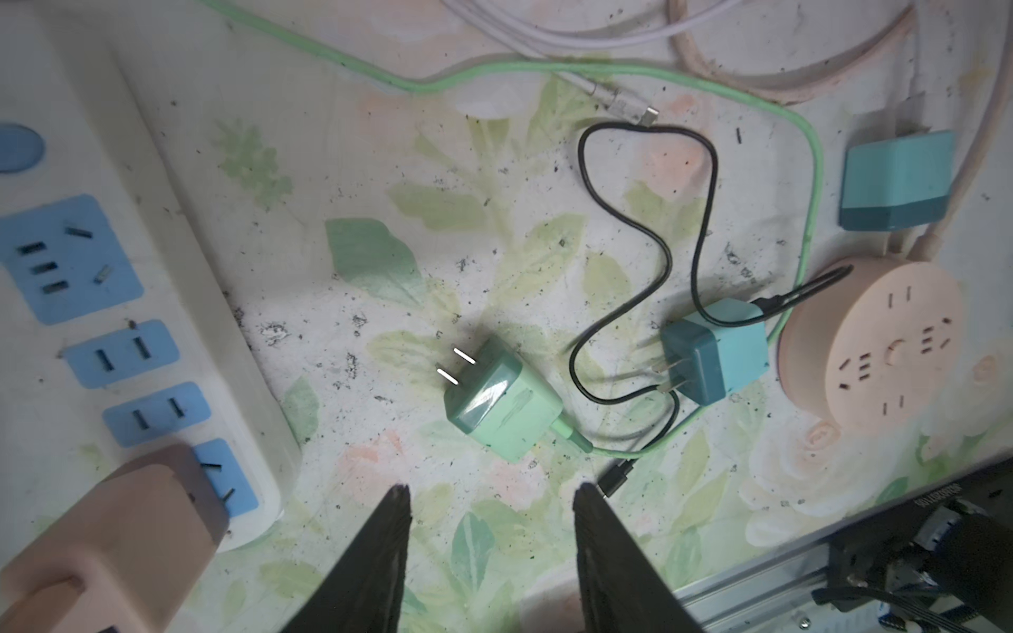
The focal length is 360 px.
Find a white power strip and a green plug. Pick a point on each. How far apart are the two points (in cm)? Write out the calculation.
White power strip: pixel (175, 273), depth ≈ 12.9 cm
Green plug: pixel (504, 409), depth ≈ 16.5 cm
Gap across the image ≈ 13.2 cm
Depth gap = 16.5 - 12.9 = 3.6 cm
Total distance = √(gap across the image² + depth gap²) = √(13.2² + 3.6²) = 13.7 cm
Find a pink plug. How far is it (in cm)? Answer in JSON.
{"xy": [126, 536], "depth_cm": 10.5}
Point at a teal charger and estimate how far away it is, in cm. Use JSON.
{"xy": [713, 351], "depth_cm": 18.2}
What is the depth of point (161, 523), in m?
0.12
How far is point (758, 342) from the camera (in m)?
0.19
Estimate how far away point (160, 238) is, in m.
0.13
